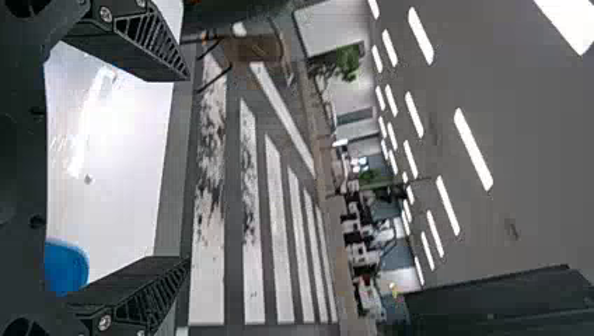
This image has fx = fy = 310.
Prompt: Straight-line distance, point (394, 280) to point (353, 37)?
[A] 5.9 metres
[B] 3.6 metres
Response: [A] 5.9 metres

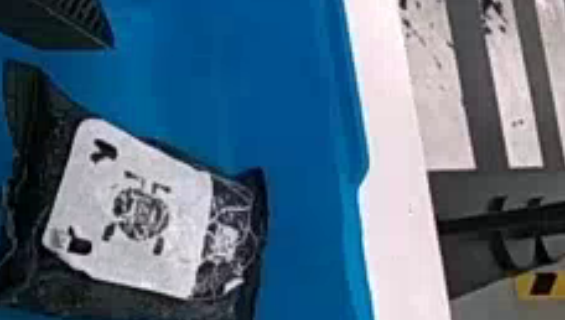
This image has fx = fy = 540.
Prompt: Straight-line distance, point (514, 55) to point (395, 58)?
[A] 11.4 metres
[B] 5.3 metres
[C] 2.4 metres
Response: [C] 2.4 metres

